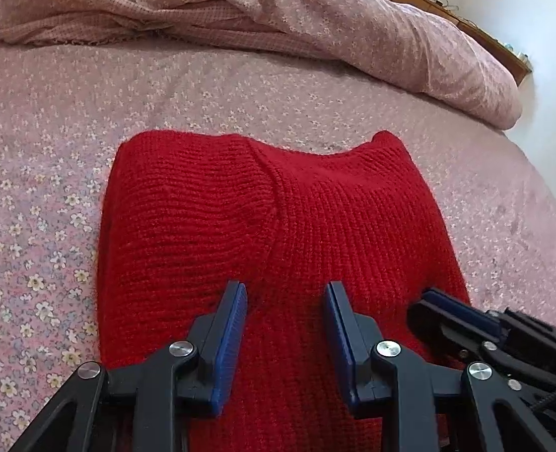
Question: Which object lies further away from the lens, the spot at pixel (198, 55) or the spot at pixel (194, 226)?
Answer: spot at pixel (198, 55)

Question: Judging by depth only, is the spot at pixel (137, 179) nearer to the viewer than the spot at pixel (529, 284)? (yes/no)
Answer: Yes.

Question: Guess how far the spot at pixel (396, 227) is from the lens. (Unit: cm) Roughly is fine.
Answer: 17

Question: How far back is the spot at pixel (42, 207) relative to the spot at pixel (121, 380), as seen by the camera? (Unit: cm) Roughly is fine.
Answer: 11

